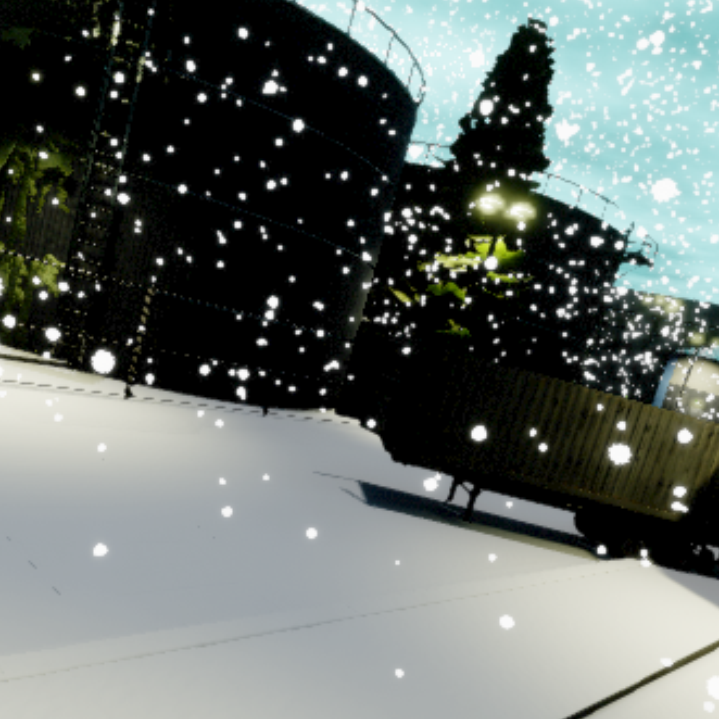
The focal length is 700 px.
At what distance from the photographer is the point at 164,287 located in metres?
21.7

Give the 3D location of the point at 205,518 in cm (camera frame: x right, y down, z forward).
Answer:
(-256, 270, 1126)

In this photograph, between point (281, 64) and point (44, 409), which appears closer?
point (44, 409)

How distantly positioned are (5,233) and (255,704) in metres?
19.4

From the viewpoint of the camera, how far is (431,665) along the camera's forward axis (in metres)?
7.53

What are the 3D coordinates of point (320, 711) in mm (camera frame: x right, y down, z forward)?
(-355, 3246, 6006)

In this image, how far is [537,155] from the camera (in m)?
31.3

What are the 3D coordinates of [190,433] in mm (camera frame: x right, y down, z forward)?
(-4276, 1969, 17342)

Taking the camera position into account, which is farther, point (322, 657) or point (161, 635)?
point (322, 657)

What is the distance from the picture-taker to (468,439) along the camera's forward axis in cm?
1530

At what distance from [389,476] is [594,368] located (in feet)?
218

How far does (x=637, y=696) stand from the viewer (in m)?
8.60

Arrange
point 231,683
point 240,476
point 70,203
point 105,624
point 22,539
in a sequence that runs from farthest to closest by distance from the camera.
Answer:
point 70,203 > point 240,476 > point 22,539 > point 105,624 > point 231,683

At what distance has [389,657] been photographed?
7.47 meters

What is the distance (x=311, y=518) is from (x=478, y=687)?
608 centimetres

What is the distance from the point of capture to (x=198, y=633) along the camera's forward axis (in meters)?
6.75

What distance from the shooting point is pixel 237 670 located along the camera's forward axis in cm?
630

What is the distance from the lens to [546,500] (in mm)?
15979

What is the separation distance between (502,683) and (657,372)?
74203mm

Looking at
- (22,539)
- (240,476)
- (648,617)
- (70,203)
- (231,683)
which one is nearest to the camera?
(231,683)

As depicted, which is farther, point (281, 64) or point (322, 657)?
point (281, 64)

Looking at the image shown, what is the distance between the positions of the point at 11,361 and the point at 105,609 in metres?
14.6

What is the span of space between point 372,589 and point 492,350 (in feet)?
76.1
